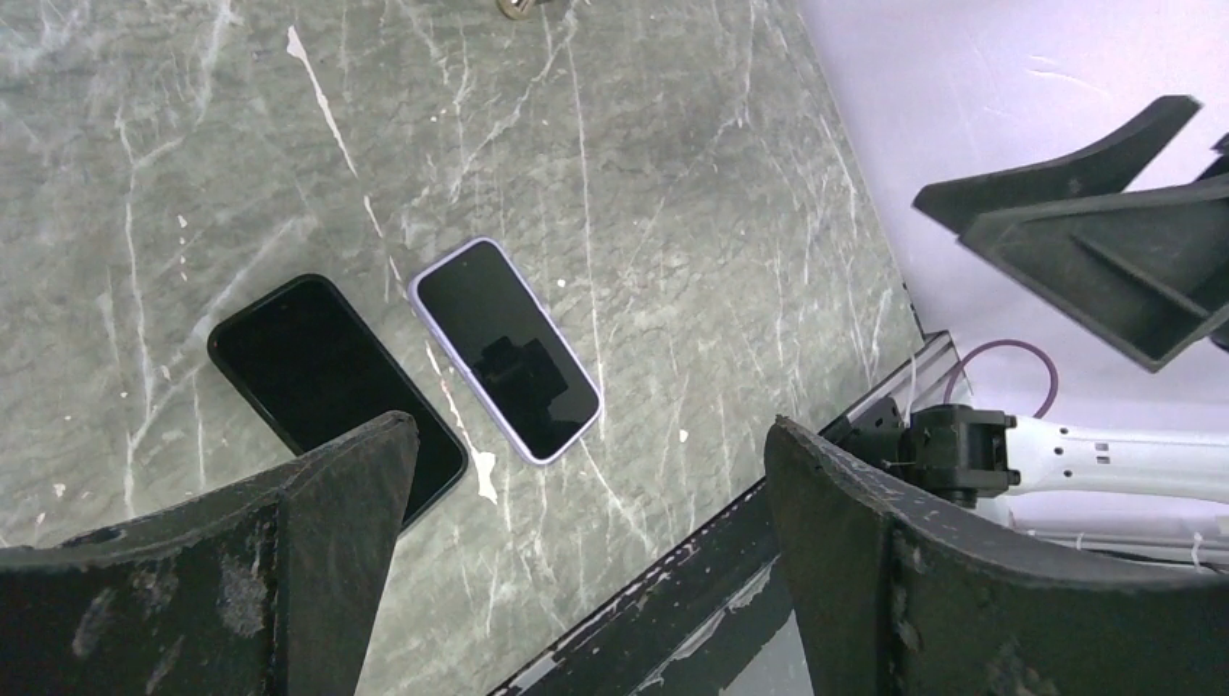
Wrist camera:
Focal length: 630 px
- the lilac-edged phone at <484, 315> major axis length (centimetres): 15.2
